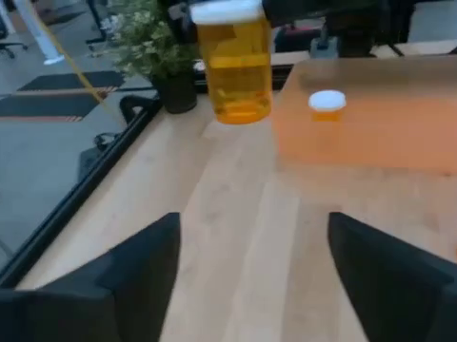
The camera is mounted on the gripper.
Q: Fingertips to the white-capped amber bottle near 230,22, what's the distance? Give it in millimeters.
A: The distance from the fingertips to the white-capped amber bottle near 230,22 is 108 millimeters.
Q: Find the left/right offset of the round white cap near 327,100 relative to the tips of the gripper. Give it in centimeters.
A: Lining my fingers up with the round white cap near 327,100 takes a sideways move of 11.7 centimeters right.
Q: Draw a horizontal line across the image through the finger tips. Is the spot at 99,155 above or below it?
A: The spot at 99,155 appears above the finger tips in the image.
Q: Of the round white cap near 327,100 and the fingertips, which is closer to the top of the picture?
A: The round white cap near 327,100 is nearer the top of the picture than the fingertips.
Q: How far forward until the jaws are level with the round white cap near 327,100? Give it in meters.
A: Along where the gripper points, the separation between its tips and the round white cap near 327,100 is 0.309 meters.
